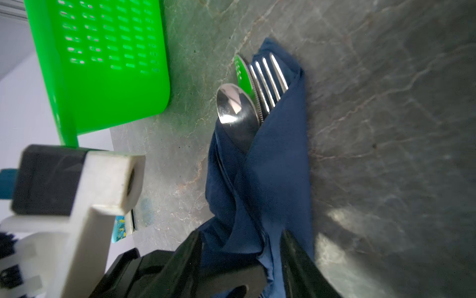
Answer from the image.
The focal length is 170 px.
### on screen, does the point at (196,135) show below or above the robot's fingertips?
above

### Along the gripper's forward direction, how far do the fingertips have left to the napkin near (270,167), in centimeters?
2.1

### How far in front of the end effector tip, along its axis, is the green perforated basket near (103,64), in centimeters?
8.8

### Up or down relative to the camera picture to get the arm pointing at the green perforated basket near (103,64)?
up

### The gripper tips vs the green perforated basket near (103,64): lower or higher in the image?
lower

